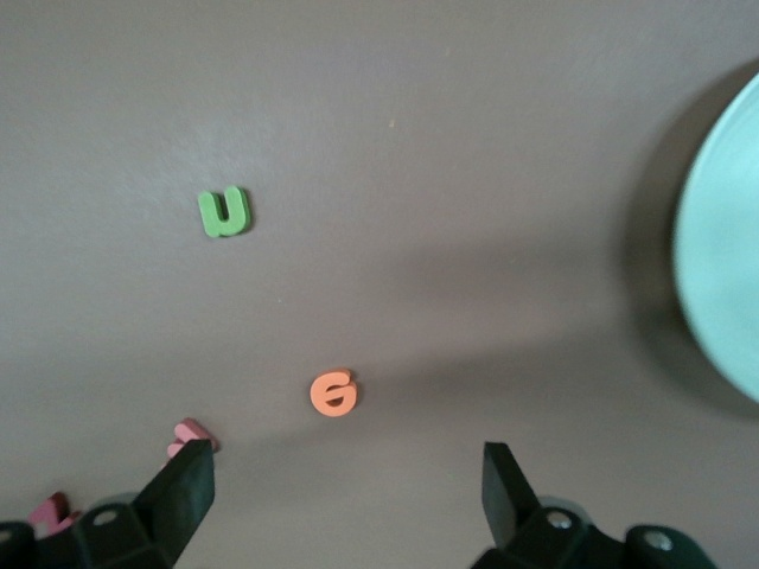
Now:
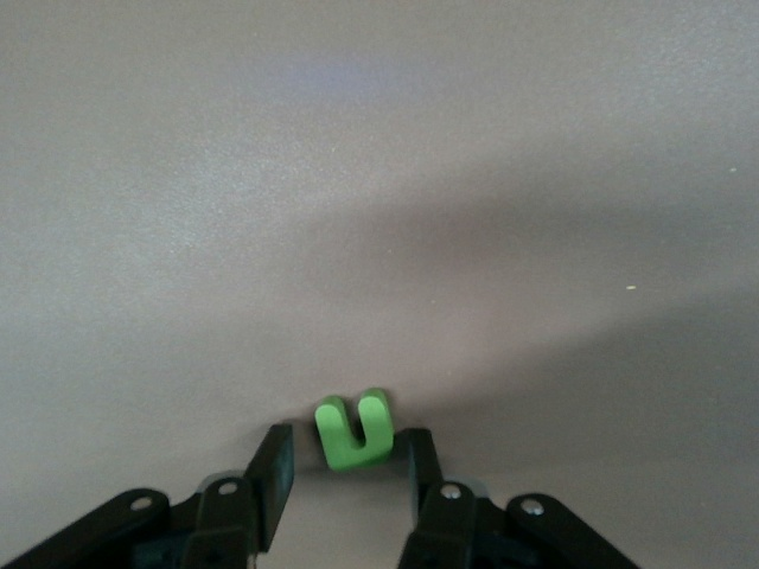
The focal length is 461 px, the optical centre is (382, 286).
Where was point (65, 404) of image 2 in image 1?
[38, 202]
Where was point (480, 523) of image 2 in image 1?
on the gripper
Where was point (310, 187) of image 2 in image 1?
[198, 59]
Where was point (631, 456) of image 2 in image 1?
[394, 236]
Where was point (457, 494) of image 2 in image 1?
on the gripper
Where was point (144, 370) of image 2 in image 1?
[92, 178]
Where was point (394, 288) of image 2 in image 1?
[249, 124]
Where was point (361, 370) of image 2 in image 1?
[229, 178]
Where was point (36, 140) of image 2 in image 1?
[21, 19]
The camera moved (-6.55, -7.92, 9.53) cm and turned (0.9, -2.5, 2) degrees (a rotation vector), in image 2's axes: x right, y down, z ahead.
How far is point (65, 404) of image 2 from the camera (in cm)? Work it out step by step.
Same point in image 1: (38, 202)
Lens distortion: small
Without the rotation = (38, 202) rotated by (-0.9, 2.5, -2) degrees = (67, 223)
Disparity in y = 223 - 404 = -181 px
Pixels from centre = 223 - 286 = -63 px
Depth = (focal length · move down - pixels from centre · move ahead) / disparity = (461 · (-7.92) - (-63) · 9.53) / (-181) = (-3651.12 - (-600.39)) / (-181) = -3050.73 / (-181) = 16.9 cm
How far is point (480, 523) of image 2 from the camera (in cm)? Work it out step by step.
Same point in image 1: it moves with the camera, so can't triangulate
Depth ≈ 11.0 cm
